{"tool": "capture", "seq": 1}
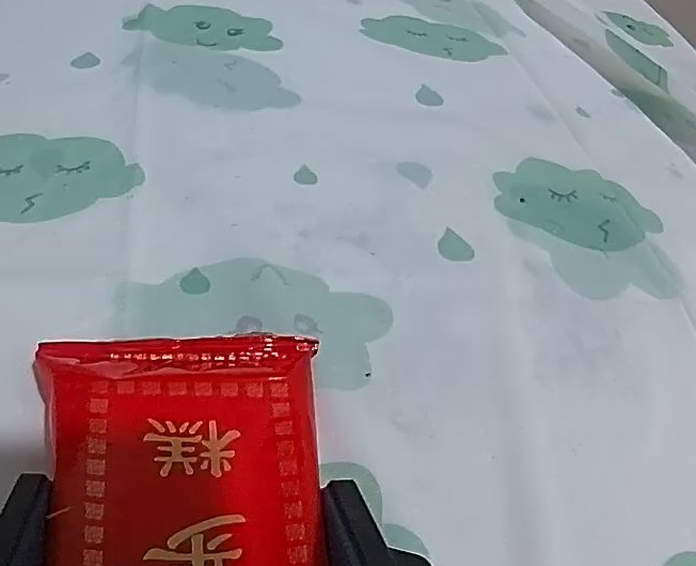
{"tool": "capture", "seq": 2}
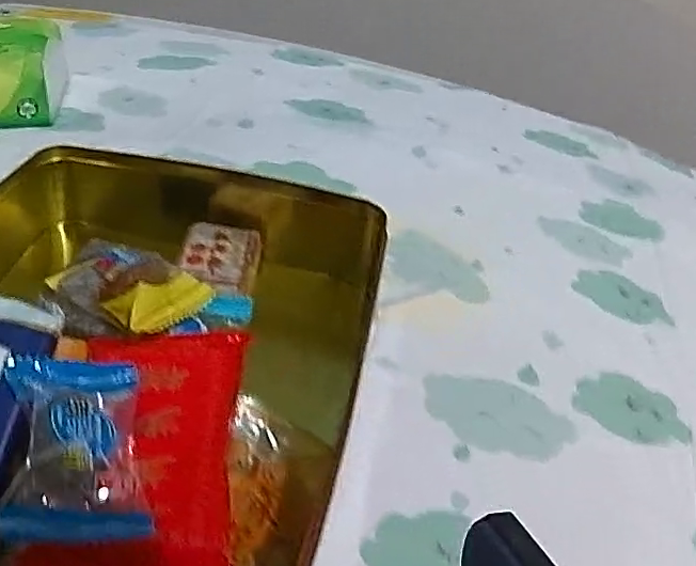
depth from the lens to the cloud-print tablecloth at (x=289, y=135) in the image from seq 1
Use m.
0.216
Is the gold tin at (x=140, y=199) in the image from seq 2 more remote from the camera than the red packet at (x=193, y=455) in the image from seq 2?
Yes.
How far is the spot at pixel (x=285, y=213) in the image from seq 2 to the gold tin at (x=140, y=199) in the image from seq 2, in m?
0.074
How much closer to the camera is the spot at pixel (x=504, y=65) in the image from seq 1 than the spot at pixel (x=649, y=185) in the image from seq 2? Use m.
0.219
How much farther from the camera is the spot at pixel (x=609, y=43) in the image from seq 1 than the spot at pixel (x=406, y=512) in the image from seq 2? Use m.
0.082
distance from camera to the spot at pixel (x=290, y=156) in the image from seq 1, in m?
0.208
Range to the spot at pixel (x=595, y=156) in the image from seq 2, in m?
0.534
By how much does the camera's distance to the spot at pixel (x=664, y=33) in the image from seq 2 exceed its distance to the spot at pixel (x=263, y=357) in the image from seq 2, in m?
0.769
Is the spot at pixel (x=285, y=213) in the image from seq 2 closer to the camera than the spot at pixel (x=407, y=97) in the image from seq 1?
No.
